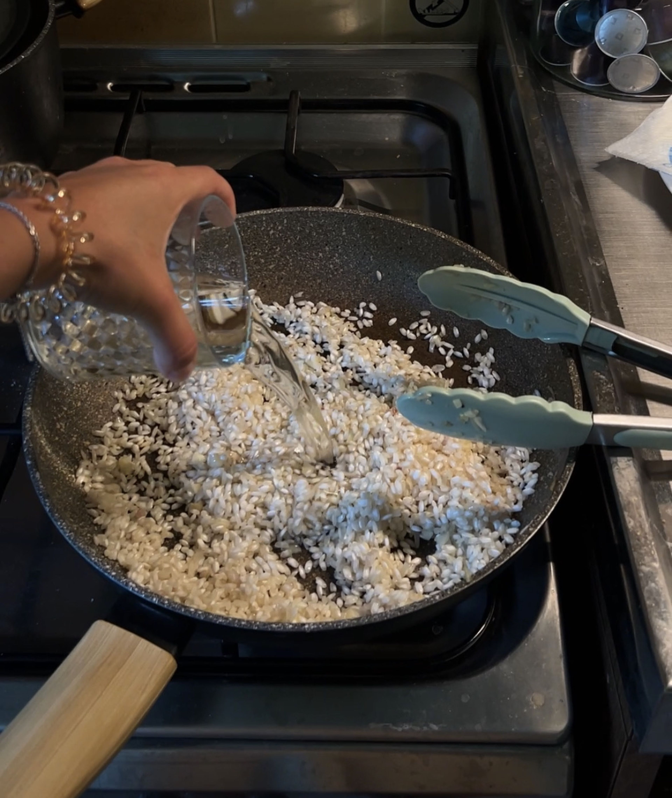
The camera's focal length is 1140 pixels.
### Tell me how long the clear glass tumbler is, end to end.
4.0in

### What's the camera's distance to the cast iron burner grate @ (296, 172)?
26.8in

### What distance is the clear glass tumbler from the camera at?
20.0in

